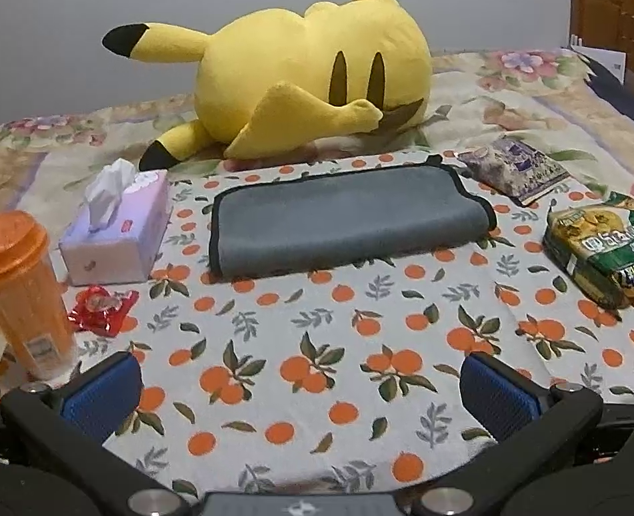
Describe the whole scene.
A patterned white cloth is spread over a floral bedspread, with a folded grey item with black edging in the middle. Around it are a tissue pack, an orange container, a small red wrapper and two snack packets, and a large yellow plush toy lies behind. Black gripper fingers with blue pads show at the bottom.
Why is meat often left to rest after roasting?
Resting helps the meat keep its juices when it is cut.
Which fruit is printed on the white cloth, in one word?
Oranges
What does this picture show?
It shows a gripper's view of a bed with a yellow plush toy, a folded grey item, tissues and snack packets on it.
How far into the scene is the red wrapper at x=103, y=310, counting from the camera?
44.1 centimetres
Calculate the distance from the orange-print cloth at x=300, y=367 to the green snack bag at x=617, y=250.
32.0 centimetres
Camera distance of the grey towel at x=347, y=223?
53.1 centimetres
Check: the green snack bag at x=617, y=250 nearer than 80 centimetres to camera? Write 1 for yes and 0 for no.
1
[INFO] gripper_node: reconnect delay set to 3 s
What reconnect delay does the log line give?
The reconnect delay is 3 s.
